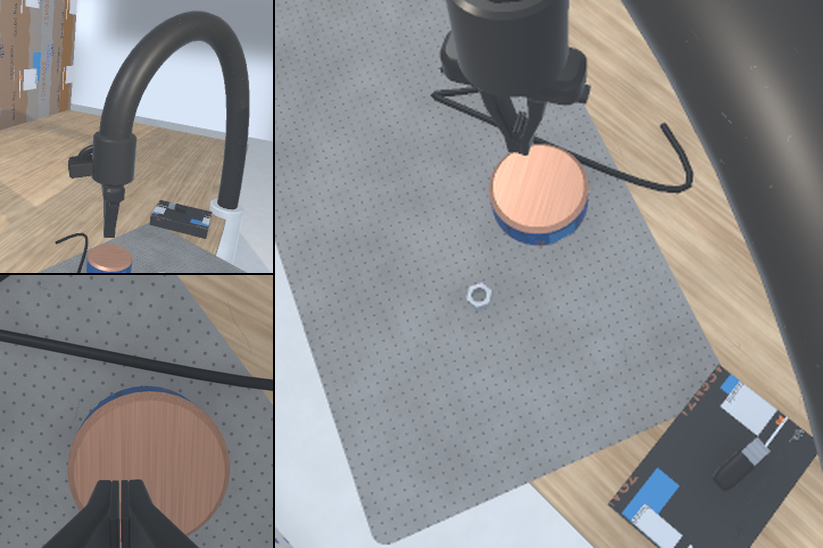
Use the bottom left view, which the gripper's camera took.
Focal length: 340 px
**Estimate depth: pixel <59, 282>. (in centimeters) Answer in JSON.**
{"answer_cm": 19.0}

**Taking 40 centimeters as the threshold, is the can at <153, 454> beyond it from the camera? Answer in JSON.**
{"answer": false}

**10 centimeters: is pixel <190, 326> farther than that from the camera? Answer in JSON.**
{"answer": true}

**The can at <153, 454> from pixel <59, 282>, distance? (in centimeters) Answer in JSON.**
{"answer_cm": 10.7}

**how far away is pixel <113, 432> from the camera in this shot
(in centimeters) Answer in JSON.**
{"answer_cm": 17.0}

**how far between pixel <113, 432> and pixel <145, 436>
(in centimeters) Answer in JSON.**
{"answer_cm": 1.6}

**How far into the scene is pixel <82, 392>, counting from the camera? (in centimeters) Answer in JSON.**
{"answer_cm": 20.1}

